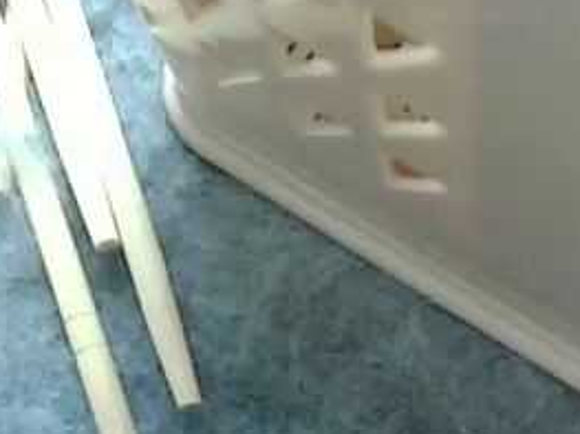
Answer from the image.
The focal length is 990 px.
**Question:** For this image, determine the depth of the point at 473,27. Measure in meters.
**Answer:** Somewhere near 0.097 m.

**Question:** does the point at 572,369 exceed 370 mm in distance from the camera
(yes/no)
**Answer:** No.

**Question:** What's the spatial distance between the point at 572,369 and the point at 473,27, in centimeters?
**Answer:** Roughly 7.6 cm in a straight line.

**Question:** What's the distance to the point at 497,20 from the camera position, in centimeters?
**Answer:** 9.3 cm, roughly.

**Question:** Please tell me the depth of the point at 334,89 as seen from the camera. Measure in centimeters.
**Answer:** Depth: 13.1 cm.

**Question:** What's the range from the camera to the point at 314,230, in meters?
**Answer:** Roughly 0.175 m from the viewpoint.

